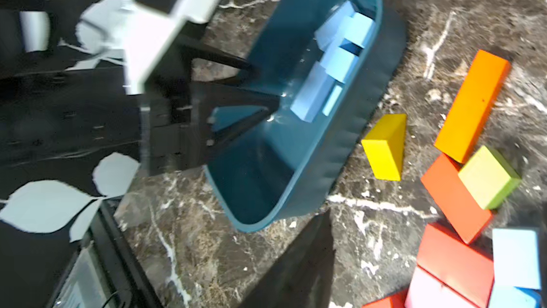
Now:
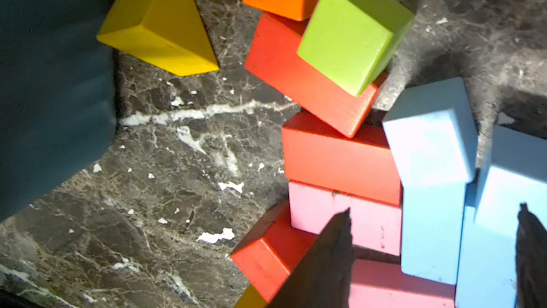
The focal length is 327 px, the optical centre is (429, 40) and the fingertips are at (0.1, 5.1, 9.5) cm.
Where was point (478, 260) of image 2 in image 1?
out of view
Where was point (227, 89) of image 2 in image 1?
[398, 194]
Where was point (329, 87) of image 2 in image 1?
[470, 202]
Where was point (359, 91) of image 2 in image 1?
[485, 209]
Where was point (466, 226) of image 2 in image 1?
out of view
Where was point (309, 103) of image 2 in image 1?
[449, 213]
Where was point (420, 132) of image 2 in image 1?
[517, 253]
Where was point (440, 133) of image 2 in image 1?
[528, 259]
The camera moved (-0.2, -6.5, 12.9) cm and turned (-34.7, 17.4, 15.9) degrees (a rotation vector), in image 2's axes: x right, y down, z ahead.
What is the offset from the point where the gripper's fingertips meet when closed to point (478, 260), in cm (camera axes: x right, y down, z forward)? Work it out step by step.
In image 1: out of view, so can't triangulate
Depth by eye ≈ 15.5 cm
Right of the camera ≈ 2.3 cm
Down from the camera ≈ 9.7 cm
From the fingertips = (right, down, depth) − fingertips = (2.3, 9.7, 15.5) − (0.1, 5.1, 9.5) = (2.2, 4.6, 6.0) cm
Between the fingers? no
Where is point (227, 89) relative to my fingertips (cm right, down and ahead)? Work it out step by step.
In image 1: (398, 194)
Lens distortion: small, but non-square pixels can throw off triangulation
Depth by eye ≈ 17.7 cm
Right of the camera ≈ -11.0 cm
Down from the camera ≈ 2.4 cm
From the fingertips = (right, down, depth) − fingertips = (-11.0, 2.4, 17.7) − (0.1, 5.1, 9.5) = (-11.1, -2.7, 8.2) cm
Between the fingers? no
